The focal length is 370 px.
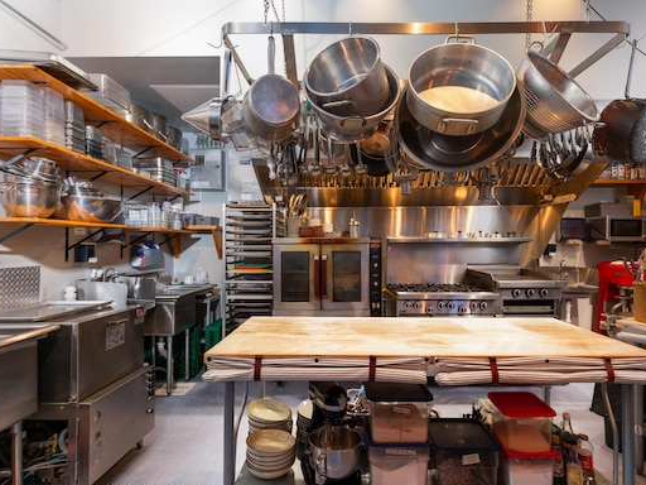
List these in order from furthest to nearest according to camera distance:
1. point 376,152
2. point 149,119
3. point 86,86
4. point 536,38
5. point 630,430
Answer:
point 149,119 > point 536,38 > point 86,86 > point 376,152 > point 630,430

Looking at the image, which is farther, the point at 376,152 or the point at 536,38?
the point at 536,38

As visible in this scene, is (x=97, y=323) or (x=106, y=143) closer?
(x=97, y=323)

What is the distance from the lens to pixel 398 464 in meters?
1.55

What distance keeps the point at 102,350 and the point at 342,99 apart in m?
1.97

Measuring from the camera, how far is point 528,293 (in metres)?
3.68

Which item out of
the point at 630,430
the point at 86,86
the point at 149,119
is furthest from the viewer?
the point at 149,119

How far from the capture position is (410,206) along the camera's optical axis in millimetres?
4563

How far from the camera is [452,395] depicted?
3.44 meters

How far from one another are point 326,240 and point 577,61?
280 centimetres

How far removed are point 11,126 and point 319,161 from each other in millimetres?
1775

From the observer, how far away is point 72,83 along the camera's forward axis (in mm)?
2470

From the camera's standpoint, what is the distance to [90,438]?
2.02 m

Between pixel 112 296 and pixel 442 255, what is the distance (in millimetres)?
3491

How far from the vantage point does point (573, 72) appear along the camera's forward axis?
1932 millimetres

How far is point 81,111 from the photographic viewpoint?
265 cm

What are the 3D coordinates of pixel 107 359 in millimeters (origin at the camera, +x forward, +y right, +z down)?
(2289, -1280, 701)

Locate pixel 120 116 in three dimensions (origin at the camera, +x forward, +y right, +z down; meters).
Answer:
(2.99, -1.56, -0.98)

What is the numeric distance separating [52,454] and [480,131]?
9.10 ft

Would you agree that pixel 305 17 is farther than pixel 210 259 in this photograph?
No

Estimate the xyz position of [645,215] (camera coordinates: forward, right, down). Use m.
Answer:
(4.36, 4.05, -0.34)

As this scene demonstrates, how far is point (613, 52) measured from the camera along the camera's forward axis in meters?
3.05

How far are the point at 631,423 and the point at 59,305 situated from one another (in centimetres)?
320
